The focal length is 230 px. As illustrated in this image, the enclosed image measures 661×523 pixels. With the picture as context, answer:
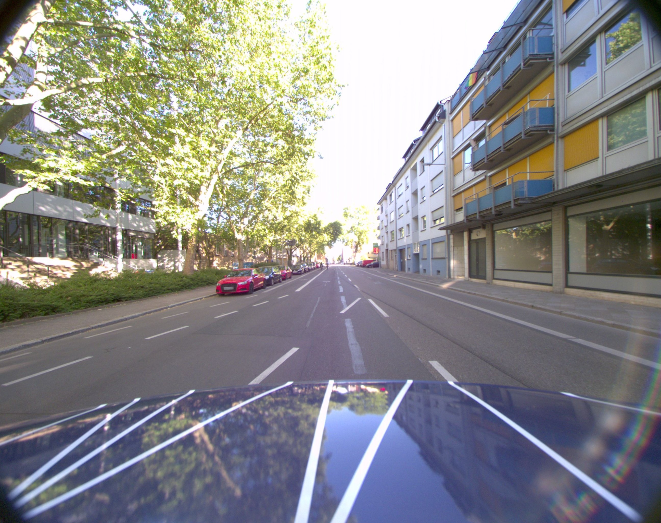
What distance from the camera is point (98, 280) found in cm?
998

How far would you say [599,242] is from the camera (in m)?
12.7

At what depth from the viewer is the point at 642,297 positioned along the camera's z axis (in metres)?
6.67

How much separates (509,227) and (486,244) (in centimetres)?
200

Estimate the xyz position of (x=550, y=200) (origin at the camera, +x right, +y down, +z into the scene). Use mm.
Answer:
(7704, -2257, 8193)

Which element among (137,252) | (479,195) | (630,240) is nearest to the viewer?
(479,195)

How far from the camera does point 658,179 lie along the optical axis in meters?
6.08

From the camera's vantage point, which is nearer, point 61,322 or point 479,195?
point 61,322

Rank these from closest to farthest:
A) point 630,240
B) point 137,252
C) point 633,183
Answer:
point 633,183 → point 630,240 → point 137,252

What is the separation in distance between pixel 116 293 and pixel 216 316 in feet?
17.2

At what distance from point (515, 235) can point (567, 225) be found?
4221 mm

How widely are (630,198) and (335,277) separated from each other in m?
19.1

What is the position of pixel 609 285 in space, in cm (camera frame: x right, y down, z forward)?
(887, 68, 742)

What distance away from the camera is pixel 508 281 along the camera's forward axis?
11.8 m

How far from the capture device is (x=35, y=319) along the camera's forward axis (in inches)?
266

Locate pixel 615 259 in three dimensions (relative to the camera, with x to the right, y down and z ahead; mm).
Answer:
(15553, -250, 12707)

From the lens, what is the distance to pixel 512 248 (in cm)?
1278

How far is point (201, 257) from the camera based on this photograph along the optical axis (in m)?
41.7

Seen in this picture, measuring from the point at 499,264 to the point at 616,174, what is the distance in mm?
6238

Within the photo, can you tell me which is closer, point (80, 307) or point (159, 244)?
point (80, 307)

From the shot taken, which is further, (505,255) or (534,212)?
(505,255)

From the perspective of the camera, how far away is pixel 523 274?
428 inches

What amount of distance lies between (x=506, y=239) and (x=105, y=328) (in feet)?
57.5
